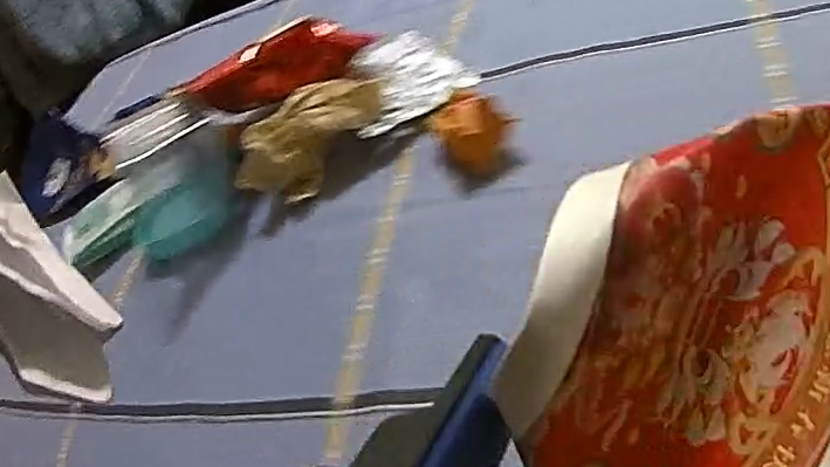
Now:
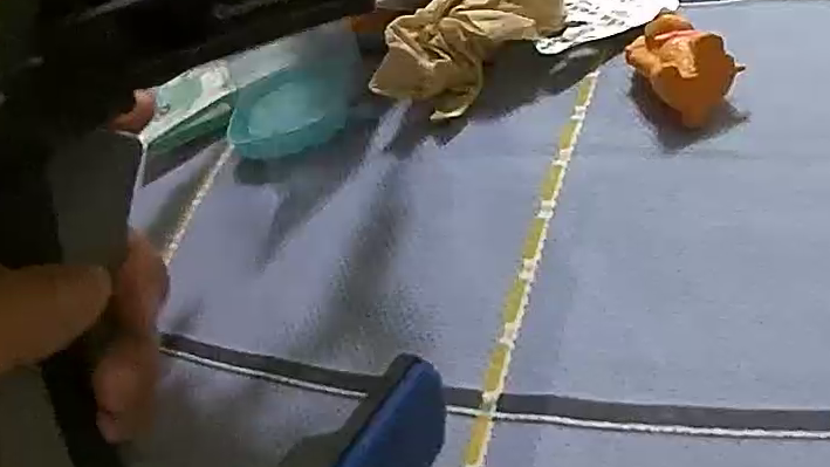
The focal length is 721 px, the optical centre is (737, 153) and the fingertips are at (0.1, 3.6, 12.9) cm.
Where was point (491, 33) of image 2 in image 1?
[326, 126]
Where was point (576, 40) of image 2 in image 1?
[394, 122]
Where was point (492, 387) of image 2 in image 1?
[342, 393]
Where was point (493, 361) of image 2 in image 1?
[341, 374]
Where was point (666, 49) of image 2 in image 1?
[455, 116]
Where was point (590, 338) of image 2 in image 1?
[416, 344]
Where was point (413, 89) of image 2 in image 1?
[273, 181]
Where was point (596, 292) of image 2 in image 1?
[419, 309]
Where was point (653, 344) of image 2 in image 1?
[465, 341]
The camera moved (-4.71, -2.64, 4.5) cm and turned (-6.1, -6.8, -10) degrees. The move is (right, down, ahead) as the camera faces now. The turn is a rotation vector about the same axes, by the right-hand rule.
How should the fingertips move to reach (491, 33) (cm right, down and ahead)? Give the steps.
In image 1: (326, 126)
Lens distortion: too large to triangulate
Depth by eye ≈ 23.1 cm
Right of the camera ≈ -8.3 cm
Down from the camera ≈ -4.1 cm
From the fingertips = (right, down, depth) − fingertips = (-8.3, -4.1, 23.1) − (0.1, 3.6, 12.9) = (-8.4, -7.7, 10.2) cm
Between the fingers? no
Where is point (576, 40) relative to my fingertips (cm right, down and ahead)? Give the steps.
In image 1: (394, 122)
Lens distortion: too large to triangulate
Depth by eye ≈ 24.8 cm
Right of the camera ≈ -5.7 cm
Down from the camera ≈ -4.0 cm
From the fingertips = (right, down, depth) − fingertips = (-5.7, -4.0, 24.8) − (0.1, 3.6, 12.9) = (-5.8, -7.6, 11.9) cm
Between the fingers? no
